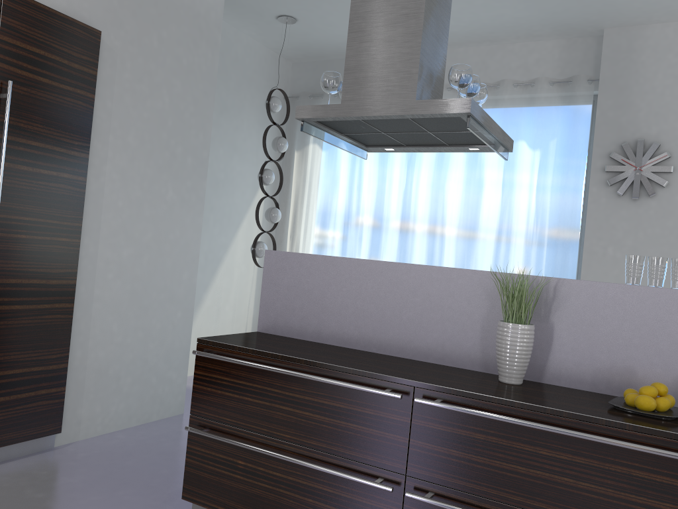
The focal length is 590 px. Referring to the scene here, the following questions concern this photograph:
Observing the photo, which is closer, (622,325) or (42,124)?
(622,325)

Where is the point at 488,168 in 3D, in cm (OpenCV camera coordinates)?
(144, -83, 562)

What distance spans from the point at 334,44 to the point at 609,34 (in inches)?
103

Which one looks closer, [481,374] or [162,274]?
[481,374]

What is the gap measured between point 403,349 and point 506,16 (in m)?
3.56

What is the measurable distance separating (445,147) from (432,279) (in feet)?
3.88

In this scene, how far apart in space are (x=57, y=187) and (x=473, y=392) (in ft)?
8.38

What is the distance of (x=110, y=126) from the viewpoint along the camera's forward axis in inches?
145

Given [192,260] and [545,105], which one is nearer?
[192,260]

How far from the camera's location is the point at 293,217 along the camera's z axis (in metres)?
6.60

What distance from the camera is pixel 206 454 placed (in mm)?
2709

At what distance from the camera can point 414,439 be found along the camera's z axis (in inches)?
87.9

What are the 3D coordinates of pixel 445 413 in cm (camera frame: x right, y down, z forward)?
(39, 59, 218)

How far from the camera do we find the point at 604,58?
509 cm

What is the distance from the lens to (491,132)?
3.11 m

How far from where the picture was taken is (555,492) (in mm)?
1986

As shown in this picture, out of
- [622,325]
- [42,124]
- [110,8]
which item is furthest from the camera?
[110,8]

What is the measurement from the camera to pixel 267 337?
3016mm

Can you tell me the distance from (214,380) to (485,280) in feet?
4.32

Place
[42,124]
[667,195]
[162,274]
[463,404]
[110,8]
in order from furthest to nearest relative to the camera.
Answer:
[667,195] → [162,274] → [110,8] → [42,124] → [463,404]

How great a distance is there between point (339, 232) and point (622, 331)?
4149mm

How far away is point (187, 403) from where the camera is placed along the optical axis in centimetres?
475

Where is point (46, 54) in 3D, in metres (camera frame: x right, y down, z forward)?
(-1.60, -1.09, 3.20)
